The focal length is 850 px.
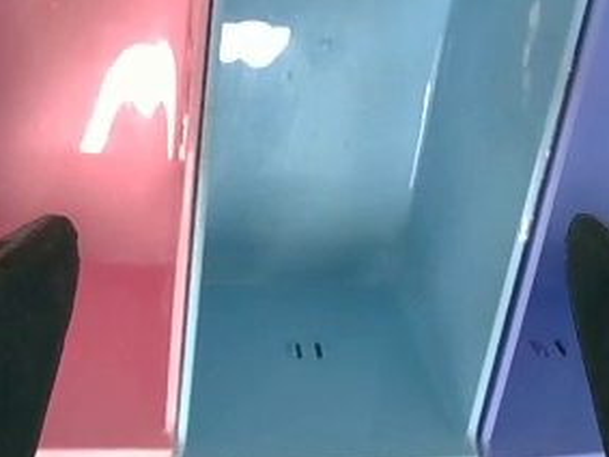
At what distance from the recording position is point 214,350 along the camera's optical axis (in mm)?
238

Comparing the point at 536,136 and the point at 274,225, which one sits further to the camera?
the point at 274,225

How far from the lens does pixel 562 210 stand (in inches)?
10.75

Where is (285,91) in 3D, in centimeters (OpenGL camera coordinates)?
(-0.5, 3.9, -23.8)

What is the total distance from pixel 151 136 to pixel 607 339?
14.9 centimetres

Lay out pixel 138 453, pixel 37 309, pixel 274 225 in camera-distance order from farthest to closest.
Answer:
pixel 274 225 → pixel 138 453 → pixel 37 309

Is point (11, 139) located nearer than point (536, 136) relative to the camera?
No

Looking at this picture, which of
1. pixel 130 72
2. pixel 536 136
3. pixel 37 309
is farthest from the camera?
pixel 130 72

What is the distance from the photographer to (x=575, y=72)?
0.169 meters

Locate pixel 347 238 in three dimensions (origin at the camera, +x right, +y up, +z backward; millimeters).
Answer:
(14, -3, -265)

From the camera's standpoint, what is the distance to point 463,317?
218mm

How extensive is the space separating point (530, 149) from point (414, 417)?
0.264 ft

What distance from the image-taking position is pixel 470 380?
0.700 feet

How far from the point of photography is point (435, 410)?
8.90 inches

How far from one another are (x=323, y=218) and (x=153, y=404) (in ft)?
0.261

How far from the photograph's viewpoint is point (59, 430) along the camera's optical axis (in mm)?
201

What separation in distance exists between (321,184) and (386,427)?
2.90 inches

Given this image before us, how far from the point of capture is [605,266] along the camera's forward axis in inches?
5.08

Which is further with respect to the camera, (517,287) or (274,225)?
(274,225)

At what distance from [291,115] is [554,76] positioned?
0.090 meters

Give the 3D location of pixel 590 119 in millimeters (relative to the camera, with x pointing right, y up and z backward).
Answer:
(89, 34, -257)

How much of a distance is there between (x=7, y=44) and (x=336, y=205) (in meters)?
0.105

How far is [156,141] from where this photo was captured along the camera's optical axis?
0.240 metres
